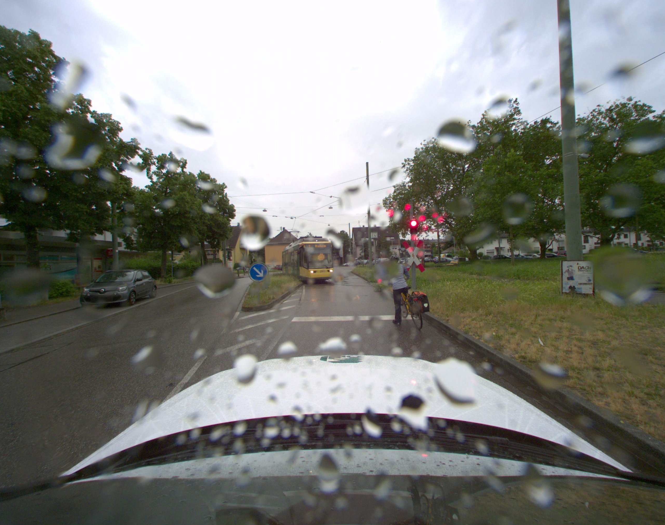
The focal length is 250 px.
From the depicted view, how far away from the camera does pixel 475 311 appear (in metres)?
6.16

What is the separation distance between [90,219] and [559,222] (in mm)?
42802

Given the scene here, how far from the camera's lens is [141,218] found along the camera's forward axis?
68.5ft

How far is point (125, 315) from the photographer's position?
8.98 metres

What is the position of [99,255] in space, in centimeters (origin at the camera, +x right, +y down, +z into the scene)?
(-2069, -65, 2300)

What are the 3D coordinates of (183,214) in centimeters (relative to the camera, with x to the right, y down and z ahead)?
(-1264, -402, 2169)

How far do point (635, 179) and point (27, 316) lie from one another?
39048 millimetres

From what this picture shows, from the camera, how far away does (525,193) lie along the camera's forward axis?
19218 mm

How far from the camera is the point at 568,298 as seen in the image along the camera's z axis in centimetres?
637

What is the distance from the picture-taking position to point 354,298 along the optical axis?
10108mm

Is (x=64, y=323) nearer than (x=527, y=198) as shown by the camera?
Yes

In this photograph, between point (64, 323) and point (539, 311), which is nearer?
point (539, 311)

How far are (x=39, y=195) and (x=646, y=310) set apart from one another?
22091 millimetres

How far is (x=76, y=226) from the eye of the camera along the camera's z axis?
1655 cm

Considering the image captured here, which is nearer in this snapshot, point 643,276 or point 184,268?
point 643,276

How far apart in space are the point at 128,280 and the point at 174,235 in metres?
11.2

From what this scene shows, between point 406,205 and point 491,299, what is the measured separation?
84.1 feet

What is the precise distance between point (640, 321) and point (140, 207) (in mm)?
25687

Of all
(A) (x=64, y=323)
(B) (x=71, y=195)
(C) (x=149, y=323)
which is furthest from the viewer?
(B) (x=71, y=195)

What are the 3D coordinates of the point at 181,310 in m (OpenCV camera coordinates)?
(-5.40, 1.70, 9.23)

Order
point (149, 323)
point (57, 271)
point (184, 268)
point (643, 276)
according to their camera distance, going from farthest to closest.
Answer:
point (184, 268), point (57, 271), point (643, 276), point (149, 323)

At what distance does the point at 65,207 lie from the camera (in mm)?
13072

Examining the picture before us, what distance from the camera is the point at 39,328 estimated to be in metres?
7.34
